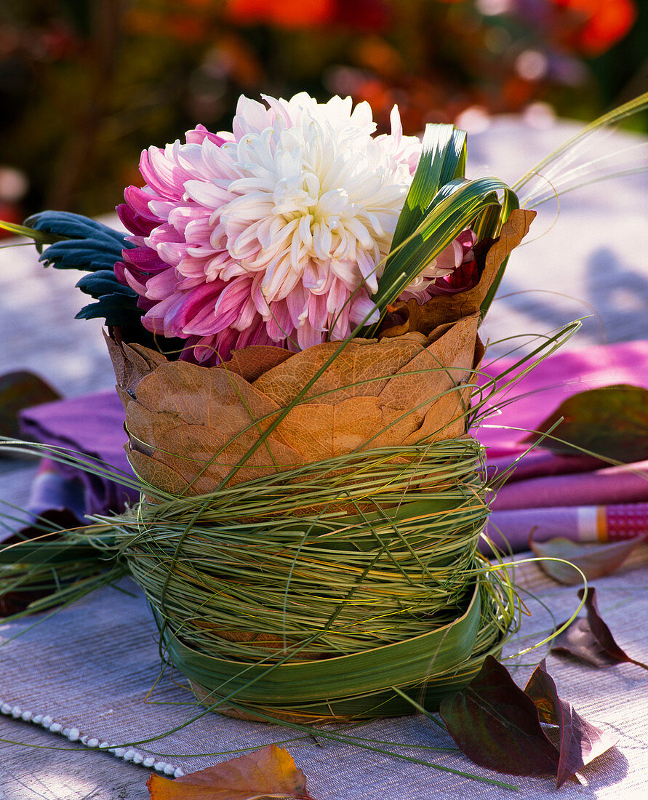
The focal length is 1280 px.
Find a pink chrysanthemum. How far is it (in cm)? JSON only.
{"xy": [271, 228], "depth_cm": 37.6}
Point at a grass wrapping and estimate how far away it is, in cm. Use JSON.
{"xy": [328, 584], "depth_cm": 40.0}
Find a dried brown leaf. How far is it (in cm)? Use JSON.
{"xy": [470, 297], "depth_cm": 40.3}
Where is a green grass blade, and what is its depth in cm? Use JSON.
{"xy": [430, 174], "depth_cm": 39.1}
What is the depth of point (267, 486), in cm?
39.4
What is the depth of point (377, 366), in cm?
39.0
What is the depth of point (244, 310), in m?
0.39
